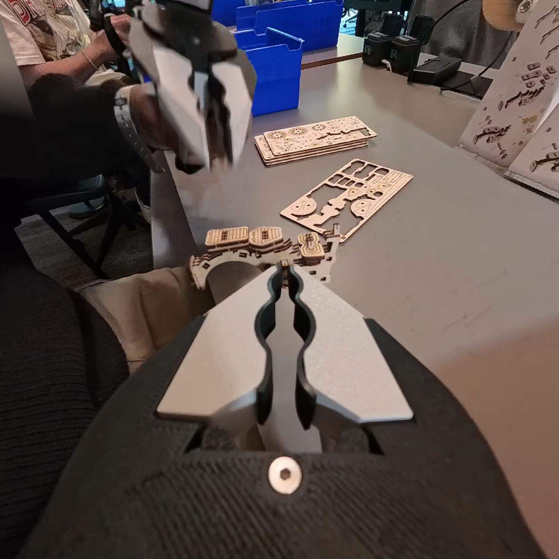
Question: Is it the surface at [60, 446] or the surface at [348, 225] that's farther from the camera? Reply in plain English.
Answer: It's the surface at [348, 225].

Question: If I drew a straight line from the punched-out wooden sheet at pixel [347, 198] to the grey table at pixel [451, 281], how long would it be? Reply in plain English.
Answer: Somewhere around 158 mm.

Question: Please compare the surface at [153, 20] and the punched-out wooden sheet at pixel [347, 198] and say which is nearer to the camera. Reply in plain English.
Answer: The surface at [153, 20] sits closer.

Question: What's the depth of the surface at [245, 240] in this frame? Reply in plain English.
Answer: The depth is 147 mm.

Question: what is distance between the surface at [60, 446] and the surface at [153, 20]
Reply in plain English.
Answer: About 315 mm apart.

Question: Compute the depth of the grey table at pixel [451, 281] in camera coordinates. Reply in plain English.
Answer: About 240 mm.

Question: Which of these is closer to the viewer: the surface at [151, 328] or the surface at [485, 355]? Reply in plain English.
Answer: That's the surface at [485, 355].

Question: How far does the surface at [5, 209] lie from the point of view of this shot? Reply in plain English.
Answer: Somewhere near 325 mm.

